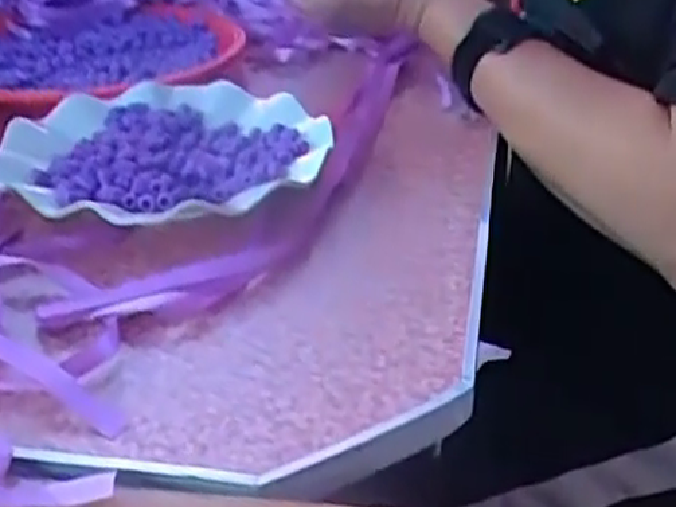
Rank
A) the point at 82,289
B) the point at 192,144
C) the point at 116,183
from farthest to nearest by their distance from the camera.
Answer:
the point at 192,144
the point at 116,183
the point at 82,289

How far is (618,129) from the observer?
22.27 inches

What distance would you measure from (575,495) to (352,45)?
1.295 feet

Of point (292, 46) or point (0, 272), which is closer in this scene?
point (0, 272)

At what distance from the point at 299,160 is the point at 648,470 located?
1.038ft

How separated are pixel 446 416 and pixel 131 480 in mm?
121

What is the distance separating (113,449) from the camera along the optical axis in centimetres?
35.8

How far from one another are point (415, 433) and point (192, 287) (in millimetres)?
128

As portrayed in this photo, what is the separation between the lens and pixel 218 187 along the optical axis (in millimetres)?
525

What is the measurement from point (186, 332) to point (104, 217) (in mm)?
88

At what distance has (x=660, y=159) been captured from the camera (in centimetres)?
52.7

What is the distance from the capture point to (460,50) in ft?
2.15

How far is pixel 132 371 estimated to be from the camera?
15.81 inches

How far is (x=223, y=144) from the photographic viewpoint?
58.7cm

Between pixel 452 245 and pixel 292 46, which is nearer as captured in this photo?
pixel 452 245

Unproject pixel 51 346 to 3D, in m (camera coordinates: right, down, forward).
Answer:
(-0.123, 0.040, 0.424)

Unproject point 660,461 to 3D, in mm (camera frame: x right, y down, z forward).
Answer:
(213, 138, 638)

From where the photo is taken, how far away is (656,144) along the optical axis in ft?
1.73

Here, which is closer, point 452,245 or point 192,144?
point 452,245

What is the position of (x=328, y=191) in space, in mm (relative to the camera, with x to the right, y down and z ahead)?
(-5, -34, 540)

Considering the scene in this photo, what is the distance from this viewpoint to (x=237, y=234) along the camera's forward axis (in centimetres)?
47.7

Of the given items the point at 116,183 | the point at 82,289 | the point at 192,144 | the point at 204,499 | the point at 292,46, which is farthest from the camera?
the point at 292,46

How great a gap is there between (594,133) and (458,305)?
19.2 centimetres
